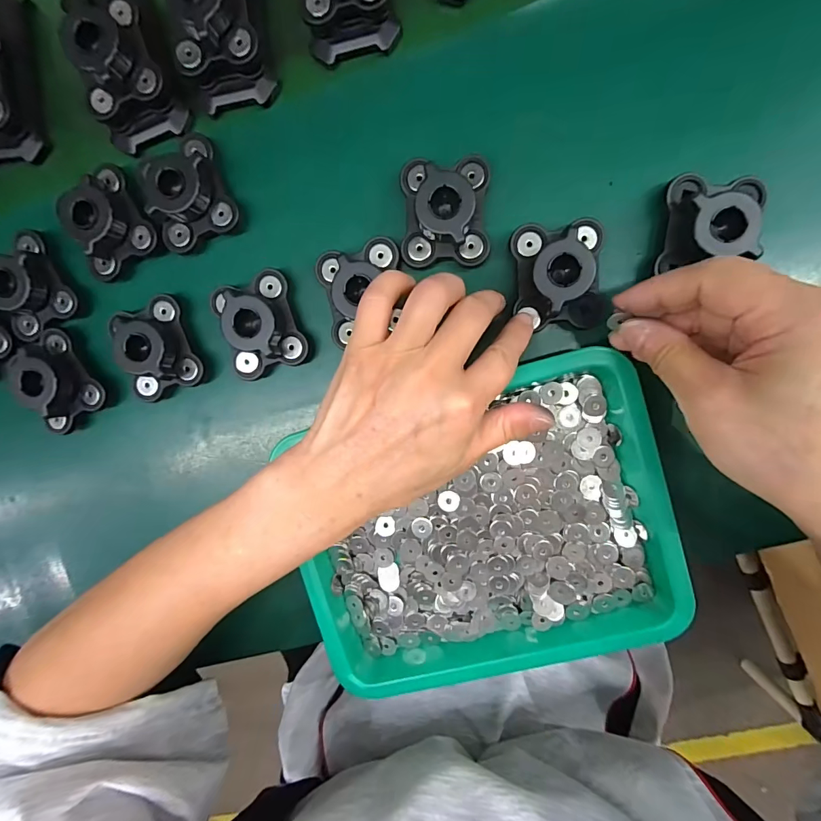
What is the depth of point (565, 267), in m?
0.22
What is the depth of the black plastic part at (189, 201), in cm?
25.0
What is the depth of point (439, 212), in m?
0.22
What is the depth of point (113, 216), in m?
0.24
